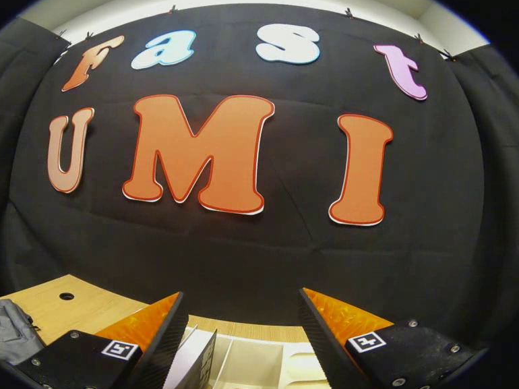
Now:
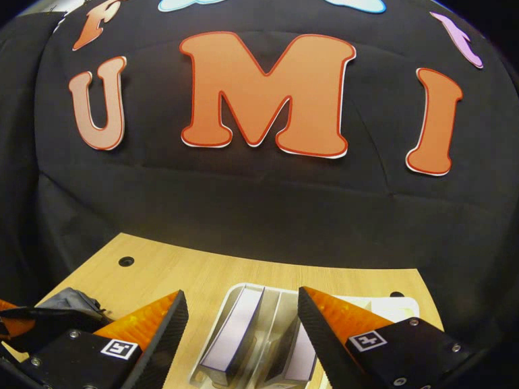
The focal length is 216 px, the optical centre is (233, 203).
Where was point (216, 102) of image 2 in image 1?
[152, 160]
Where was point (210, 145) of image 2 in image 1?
[144, 199]
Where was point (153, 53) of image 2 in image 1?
[115, 109]
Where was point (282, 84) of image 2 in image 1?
[206, 145]
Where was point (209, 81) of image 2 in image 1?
[149, 140]
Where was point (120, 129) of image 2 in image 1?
[78, 175]
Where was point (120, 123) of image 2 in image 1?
[79, 170]
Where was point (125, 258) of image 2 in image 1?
[66, 294]
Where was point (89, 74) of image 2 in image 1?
[66, 119]
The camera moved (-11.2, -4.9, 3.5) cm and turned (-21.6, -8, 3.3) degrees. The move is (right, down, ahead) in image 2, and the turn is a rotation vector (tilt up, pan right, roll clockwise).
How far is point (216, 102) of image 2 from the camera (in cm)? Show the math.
In image 1: (152, 160)
Lens distortion: too large to triangulate
Depth ≈ 42.0 cm
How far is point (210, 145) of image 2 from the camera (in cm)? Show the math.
In image 1: (144, 199)
Lens distortion: too large to triangulate
Depth ≈ 48.1 cm
